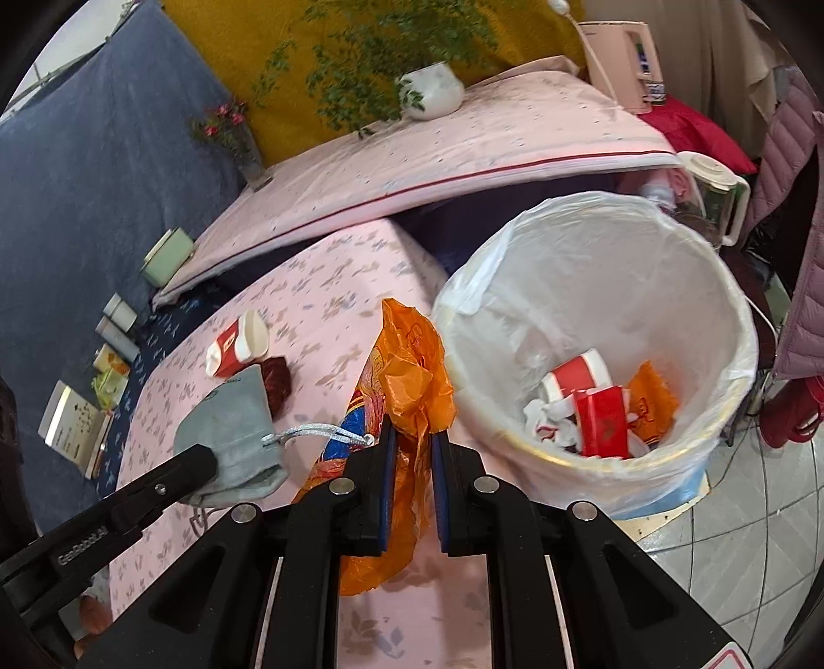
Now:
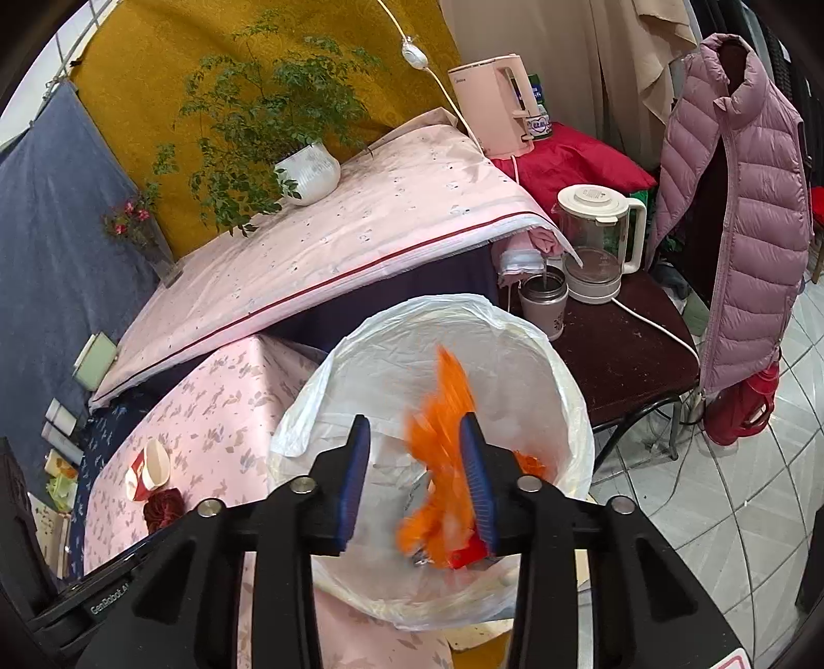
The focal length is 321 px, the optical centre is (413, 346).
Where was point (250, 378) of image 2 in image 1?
[388, 251]
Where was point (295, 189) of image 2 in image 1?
[419, 101]
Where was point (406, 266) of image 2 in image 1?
[564, 173]
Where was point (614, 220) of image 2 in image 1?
[726, 189]
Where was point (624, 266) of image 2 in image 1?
[724, 238]
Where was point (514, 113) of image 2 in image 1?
[638, 74]
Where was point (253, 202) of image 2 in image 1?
[373, 108]
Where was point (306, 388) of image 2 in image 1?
[482, 251]
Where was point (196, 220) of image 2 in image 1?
[293, 129]
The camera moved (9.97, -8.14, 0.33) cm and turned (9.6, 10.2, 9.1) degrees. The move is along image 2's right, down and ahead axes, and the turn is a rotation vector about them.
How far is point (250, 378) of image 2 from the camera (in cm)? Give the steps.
In image 1: (388, 251)
Lens distortion: too large to triangulate
Depth ≈ 37.0 cm
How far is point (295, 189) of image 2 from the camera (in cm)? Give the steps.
In image 1: (419, 101)
Lens distortion: too large to triangulate
Depth ≈ 64.3 cm
